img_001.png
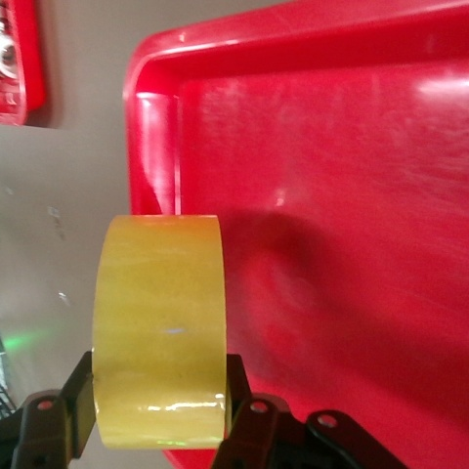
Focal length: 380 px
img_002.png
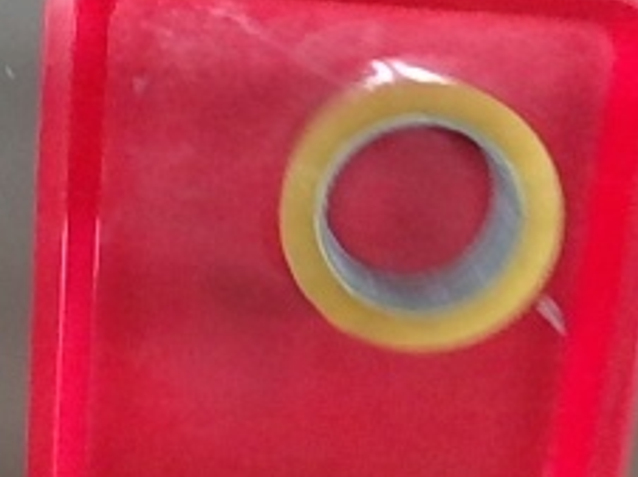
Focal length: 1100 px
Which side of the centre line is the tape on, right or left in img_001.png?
left

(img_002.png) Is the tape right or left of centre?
right

